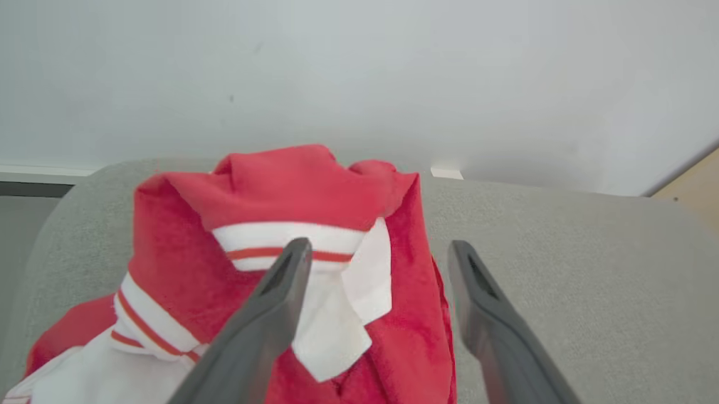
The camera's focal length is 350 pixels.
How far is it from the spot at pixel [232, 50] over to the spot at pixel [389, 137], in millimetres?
That's roughly 255 mm.
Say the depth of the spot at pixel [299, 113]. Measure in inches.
That's 21.0 in.
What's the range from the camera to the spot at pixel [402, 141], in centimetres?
Estimated at 59.2 cm.
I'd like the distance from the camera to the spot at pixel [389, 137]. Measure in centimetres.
It's roughly 58.2 cm from the lens.
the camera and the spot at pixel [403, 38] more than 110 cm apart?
No.
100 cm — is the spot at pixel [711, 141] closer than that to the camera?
Yes.
